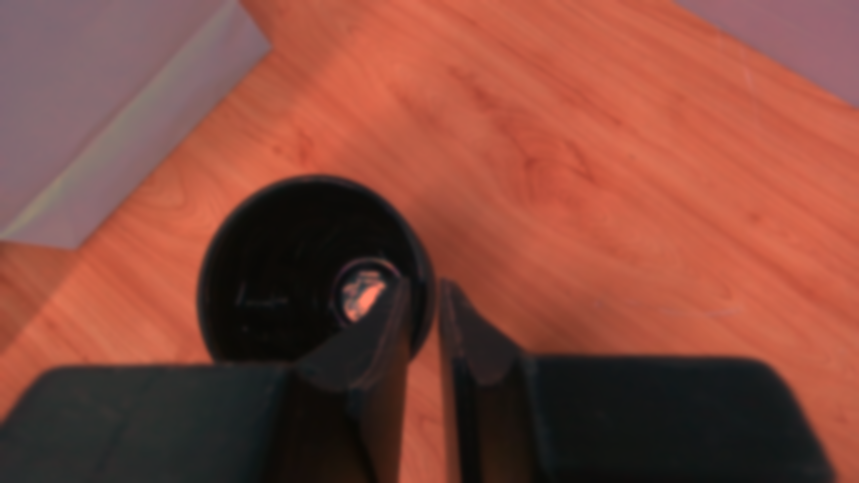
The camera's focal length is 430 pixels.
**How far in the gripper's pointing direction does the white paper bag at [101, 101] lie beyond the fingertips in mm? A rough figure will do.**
Approx. 138 millimetres

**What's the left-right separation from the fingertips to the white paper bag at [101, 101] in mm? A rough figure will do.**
188 millimetres left

